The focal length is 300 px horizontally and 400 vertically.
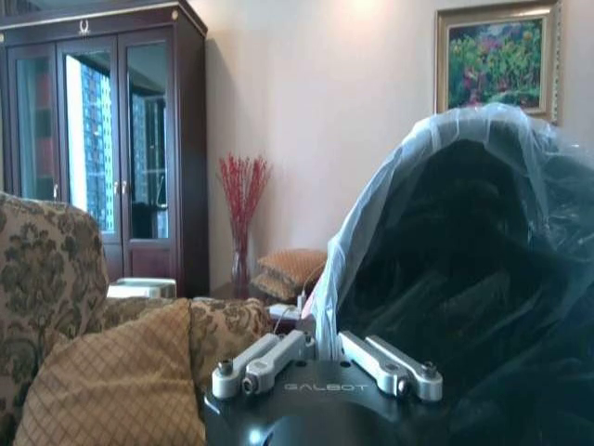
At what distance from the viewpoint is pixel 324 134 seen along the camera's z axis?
2.342 meters

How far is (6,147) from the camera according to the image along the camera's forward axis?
2319 mm

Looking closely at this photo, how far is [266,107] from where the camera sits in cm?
241.9

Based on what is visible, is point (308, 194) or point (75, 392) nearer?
point (75, 392)

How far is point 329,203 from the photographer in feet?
7.650

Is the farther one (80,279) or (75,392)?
(80,279)

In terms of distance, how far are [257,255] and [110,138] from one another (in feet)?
4.117

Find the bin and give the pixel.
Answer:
(463, 279)

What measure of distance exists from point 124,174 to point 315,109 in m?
1.458

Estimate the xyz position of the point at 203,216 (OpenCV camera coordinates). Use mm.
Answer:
(-776, -52, 2410)

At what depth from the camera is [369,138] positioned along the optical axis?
2.283 m

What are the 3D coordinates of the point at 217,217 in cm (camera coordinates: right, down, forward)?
(-68.5, -4.8, 248.6)

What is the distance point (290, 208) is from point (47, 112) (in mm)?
1934

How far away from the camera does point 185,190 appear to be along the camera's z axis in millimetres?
2167

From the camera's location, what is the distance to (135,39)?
2.137 meters

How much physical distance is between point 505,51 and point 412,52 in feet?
2.038

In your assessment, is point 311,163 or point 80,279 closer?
point 80,279

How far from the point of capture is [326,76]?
2.336 meters
